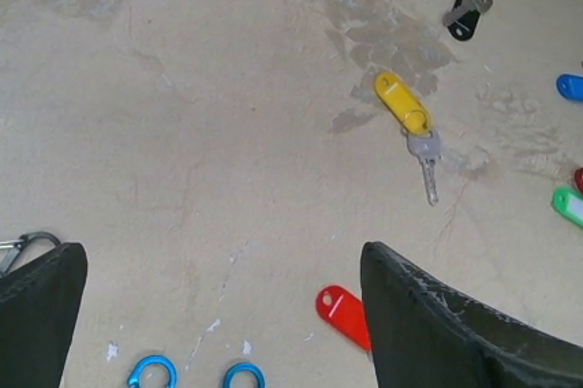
> From the middle of the image, which direction, right or left, should a sideways sweep go so that it reaches the border having never met the yellow-tagged key seen at (395, 93)?
left
> Which way should the yellow-tagged key seen at (395, 93) slide to reach the farther side edge of the photo, left or right?
left
> Rejecting the object shown lower in the frame, which of the red-tagged key seen at (340, 308) or the yellow-tagged key seen at (395, 93) would be chosen?
the yellow-tagged key
